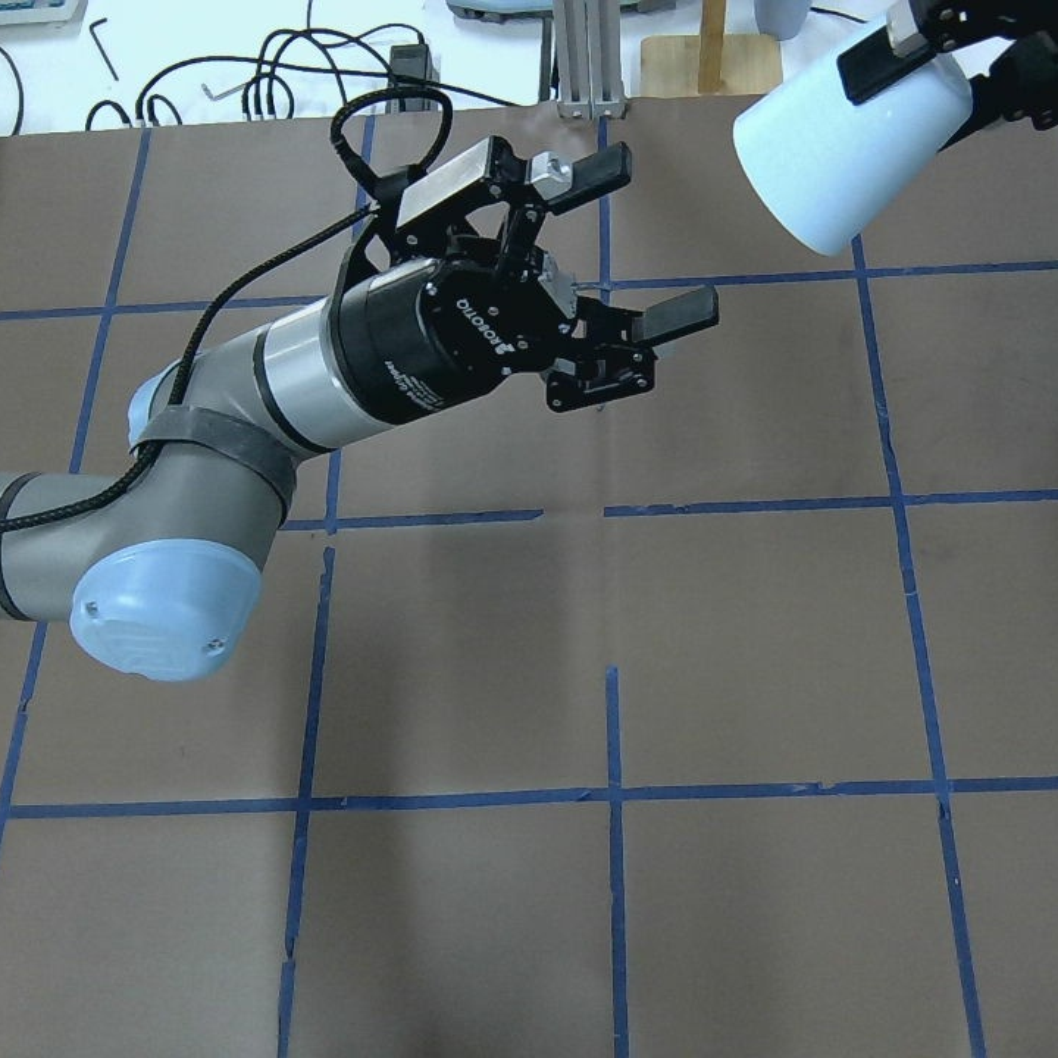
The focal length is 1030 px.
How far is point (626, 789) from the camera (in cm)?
78.4
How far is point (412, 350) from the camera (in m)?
0.486
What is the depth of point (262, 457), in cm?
52.7
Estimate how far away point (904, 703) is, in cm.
80.3
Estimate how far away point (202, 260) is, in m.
1.027
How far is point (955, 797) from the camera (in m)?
0.772
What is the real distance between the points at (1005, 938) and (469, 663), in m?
0.446
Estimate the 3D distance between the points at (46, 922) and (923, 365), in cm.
85.1
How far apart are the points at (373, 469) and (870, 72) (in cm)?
59.9
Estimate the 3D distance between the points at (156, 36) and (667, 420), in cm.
87.4
